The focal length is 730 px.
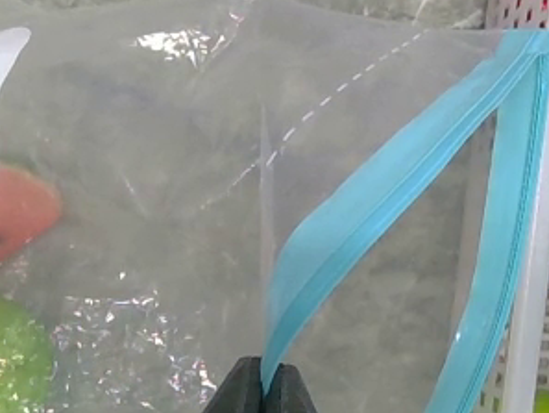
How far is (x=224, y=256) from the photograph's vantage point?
330 mm

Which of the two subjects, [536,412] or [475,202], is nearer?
[536,412]

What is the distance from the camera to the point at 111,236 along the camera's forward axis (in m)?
0.31

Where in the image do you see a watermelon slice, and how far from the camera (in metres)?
(17, 213), 0.292 metres

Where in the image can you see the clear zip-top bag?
(137, 158)

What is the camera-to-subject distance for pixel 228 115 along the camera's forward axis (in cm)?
33.4

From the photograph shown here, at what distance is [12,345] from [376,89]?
8.23 inches

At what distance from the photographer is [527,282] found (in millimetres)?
261

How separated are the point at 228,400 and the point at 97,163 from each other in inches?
8.44

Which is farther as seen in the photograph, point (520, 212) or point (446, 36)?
point (446, 36)

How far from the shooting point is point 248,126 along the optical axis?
13.27 inches

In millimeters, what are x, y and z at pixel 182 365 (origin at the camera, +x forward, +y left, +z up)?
(321, 41, -72)

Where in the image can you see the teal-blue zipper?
[313, 241]

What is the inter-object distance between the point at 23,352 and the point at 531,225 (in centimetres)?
18.5

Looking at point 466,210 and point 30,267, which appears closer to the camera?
point 30,267

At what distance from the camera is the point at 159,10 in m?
0.33

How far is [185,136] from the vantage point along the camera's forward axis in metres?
0.33

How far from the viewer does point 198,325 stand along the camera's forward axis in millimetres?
324

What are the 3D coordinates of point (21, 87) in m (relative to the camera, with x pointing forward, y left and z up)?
(0.304, 0.103, 0.047)

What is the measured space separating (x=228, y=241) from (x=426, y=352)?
4.72 inches
